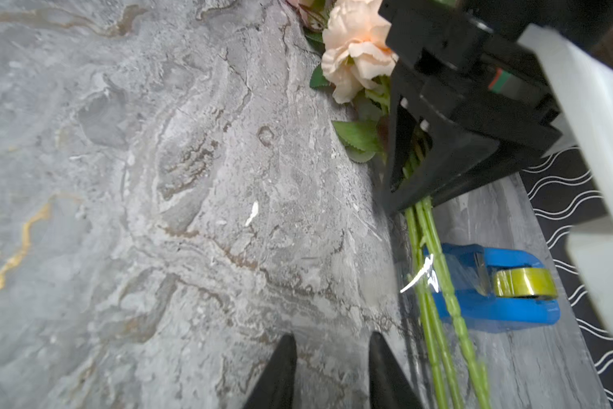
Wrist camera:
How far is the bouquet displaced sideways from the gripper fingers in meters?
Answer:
right 0.005 meters
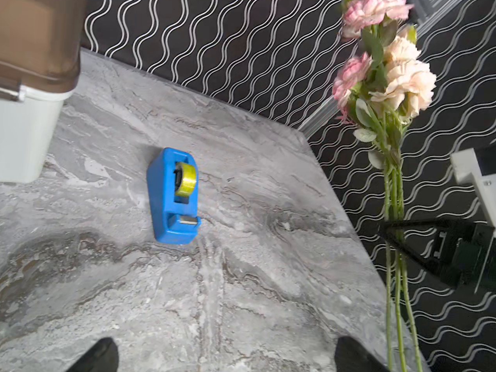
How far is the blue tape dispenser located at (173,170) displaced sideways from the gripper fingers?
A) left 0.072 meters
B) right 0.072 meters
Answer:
A)
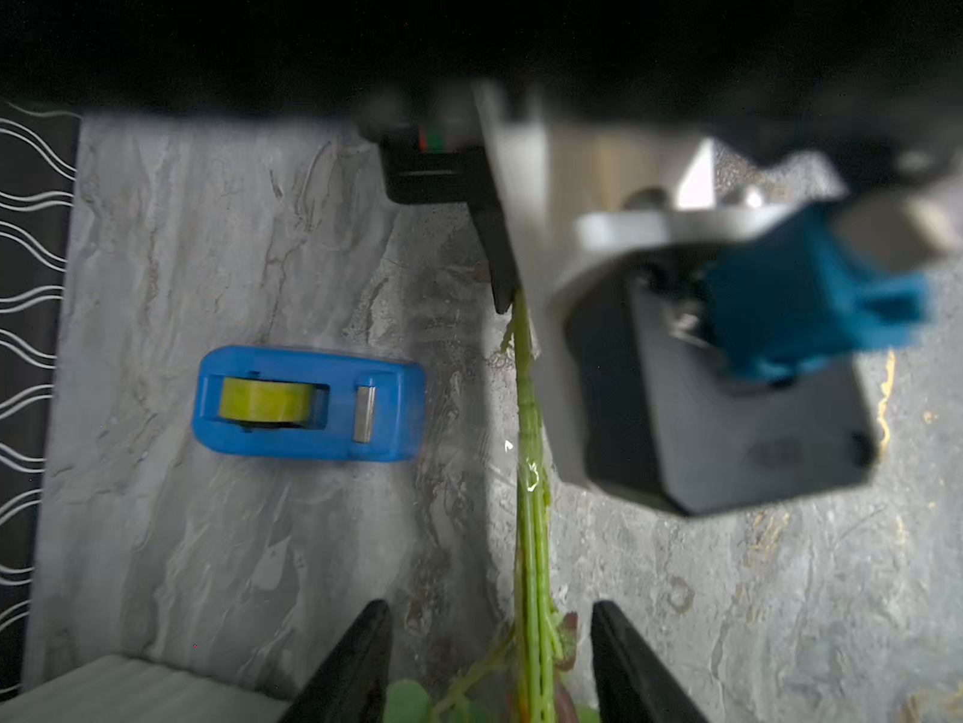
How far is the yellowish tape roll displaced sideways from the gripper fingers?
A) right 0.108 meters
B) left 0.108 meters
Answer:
B)
